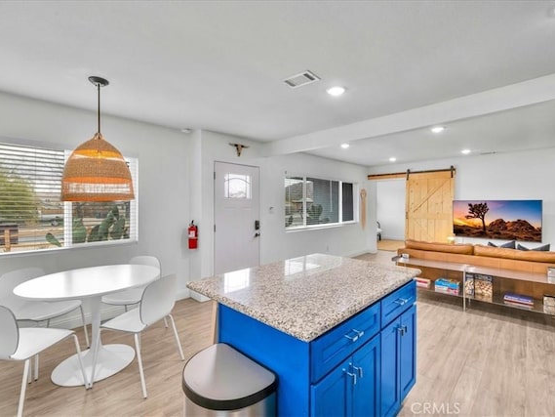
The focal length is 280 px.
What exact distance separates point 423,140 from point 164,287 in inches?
176

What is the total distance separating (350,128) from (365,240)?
4651 millimetres

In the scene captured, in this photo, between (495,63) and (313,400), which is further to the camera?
(495,63)

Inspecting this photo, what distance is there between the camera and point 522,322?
3.18 metres

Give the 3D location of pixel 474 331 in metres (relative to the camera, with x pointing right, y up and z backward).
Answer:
(2.12, -1.32, -2.99)

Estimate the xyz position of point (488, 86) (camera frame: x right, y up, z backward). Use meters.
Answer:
(1.92, 1.11, -2.53)

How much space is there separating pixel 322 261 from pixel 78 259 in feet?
9.01

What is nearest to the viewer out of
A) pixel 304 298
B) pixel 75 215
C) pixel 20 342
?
pixel 304 298

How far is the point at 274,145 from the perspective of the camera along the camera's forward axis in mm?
4758

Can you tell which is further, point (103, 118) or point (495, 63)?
point (103, 118)

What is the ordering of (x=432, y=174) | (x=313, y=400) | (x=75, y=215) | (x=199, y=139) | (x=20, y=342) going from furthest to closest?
(x=432, y=174), (x=199, y=139), (x=75, y=215), (x=20, y=342), (x=313, y=400)

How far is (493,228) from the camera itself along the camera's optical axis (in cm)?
582

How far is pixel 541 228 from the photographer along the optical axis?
5309 mm

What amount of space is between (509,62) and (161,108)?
324 centimetres

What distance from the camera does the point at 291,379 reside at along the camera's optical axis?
1.19m

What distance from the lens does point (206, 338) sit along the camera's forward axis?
9.59 feet

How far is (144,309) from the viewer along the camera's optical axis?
2.10m

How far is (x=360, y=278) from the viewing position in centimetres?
182

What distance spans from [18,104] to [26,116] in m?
0.13

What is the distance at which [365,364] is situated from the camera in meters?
1.43

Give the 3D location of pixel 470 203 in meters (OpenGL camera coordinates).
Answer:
(4.24, 0.11, -6.10)

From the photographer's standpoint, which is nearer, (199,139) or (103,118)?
(103,118)

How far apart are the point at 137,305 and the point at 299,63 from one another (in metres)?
2.93
